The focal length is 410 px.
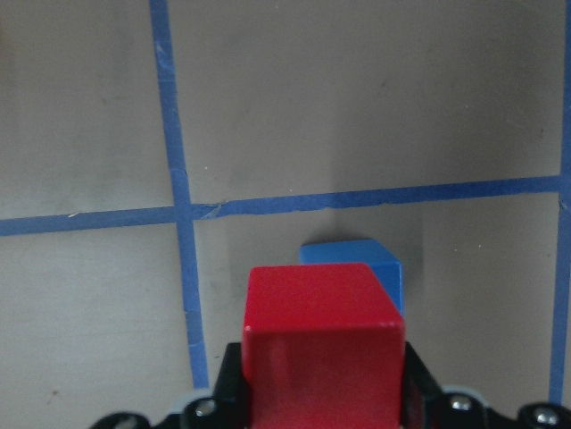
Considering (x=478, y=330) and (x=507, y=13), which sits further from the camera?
(x=478, y=330)

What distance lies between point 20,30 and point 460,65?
0.251m

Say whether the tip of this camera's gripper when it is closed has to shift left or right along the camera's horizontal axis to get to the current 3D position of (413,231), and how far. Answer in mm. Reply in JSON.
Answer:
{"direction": "right", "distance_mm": 66}

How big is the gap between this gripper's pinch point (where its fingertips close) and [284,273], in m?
0.039

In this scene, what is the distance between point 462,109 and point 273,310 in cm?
18.3

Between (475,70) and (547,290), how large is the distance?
0.490ft

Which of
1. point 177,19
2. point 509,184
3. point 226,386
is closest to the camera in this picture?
point 226,386

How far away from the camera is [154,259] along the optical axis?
0.829ft

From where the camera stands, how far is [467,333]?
10.70 inches

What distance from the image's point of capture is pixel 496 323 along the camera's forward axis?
0.891 ft

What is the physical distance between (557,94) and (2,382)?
389mm

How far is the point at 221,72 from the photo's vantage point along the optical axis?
236 millimetres

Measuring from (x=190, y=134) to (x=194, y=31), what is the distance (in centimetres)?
5.7

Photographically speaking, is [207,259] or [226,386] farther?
[207,259]

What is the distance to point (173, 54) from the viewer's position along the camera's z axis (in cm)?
23.3

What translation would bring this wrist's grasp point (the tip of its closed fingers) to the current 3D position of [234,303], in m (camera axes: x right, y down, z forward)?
(-0.047, -0.002, 0.100)

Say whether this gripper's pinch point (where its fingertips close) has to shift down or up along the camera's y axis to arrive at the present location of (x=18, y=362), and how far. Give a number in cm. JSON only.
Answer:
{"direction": "down", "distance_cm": 3.5}

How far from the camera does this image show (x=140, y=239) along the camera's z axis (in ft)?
0.820

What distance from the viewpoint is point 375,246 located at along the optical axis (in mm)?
241

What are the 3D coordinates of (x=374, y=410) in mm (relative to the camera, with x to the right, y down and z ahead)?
(26, 63, 131)

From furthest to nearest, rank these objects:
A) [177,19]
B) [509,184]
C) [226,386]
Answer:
[509,184]
[177,19]
[226,386]

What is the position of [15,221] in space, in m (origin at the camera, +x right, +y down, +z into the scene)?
(-0.164, 0.006, 0.244)

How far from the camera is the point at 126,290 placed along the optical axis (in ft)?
0.837

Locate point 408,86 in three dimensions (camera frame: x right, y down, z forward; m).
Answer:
(0.069, -0.074, 0.243)

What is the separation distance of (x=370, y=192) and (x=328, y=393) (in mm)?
146

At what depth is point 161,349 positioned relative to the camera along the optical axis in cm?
26.3
